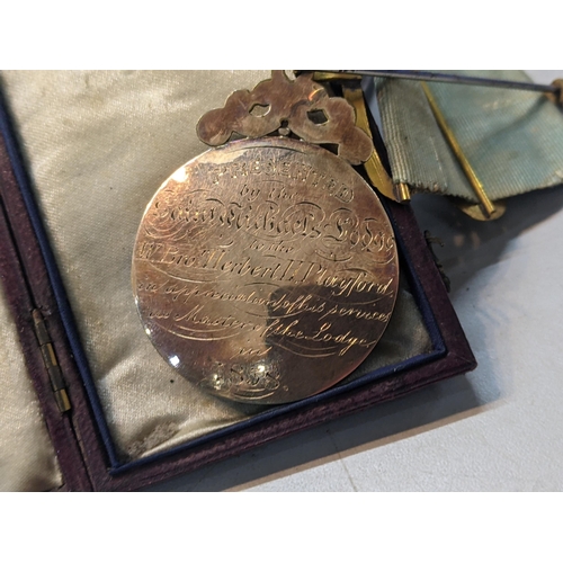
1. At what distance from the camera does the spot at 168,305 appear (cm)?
Depth: 12.3 centimeters.
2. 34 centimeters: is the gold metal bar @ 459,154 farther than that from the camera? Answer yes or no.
No
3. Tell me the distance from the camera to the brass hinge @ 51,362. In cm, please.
The brass hinge @ 51,362 sits about 12.4 centimeters away.
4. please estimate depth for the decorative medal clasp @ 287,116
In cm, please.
12.4 centimeters or so.
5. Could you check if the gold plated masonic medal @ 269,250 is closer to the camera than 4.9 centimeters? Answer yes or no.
No
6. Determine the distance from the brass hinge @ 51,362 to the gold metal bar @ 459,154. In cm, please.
8.1 centimeters
